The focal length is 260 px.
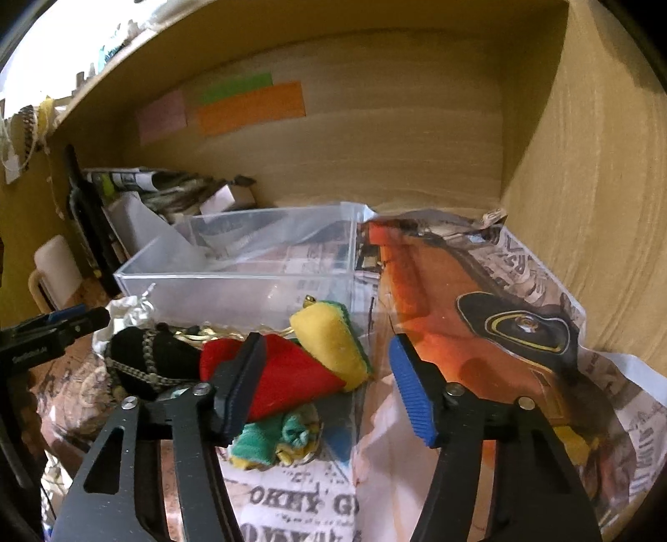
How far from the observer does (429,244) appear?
37.3 centimetres

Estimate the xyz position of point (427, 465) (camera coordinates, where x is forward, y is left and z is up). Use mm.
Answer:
(113, -59, -111)

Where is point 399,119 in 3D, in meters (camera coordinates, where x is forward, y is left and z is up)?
(0.324, -0.108, 0.236)

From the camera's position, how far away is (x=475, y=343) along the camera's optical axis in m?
0.196

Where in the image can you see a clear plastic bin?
(234,271)

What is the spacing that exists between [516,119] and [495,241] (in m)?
0.204

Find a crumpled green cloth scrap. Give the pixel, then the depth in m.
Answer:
(267,438), 0.110 m

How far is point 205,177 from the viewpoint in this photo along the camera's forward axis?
0.428 m

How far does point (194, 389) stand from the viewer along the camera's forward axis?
0.236 feet

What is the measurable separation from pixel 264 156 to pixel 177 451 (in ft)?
1.441

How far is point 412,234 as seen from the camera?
1.343 ft

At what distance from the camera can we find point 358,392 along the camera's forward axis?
0.176m

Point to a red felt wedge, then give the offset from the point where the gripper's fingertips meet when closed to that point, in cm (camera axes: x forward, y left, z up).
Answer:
(288, 375), offset (1.4, 2.4, -2.2)

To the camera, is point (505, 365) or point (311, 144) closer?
point (505, 365)

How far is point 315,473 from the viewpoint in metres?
0.120

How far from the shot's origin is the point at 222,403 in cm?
6.8

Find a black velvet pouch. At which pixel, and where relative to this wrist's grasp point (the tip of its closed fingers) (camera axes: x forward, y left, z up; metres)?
(146,359), offset (0.011, 0.126, -0.021)

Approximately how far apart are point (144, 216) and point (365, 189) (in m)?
0.375

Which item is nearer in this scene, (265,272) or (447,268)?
(447,268)

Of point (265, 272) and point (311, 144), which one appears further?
point (311, 144)

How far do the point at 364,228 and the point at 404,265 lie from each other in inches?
5.16
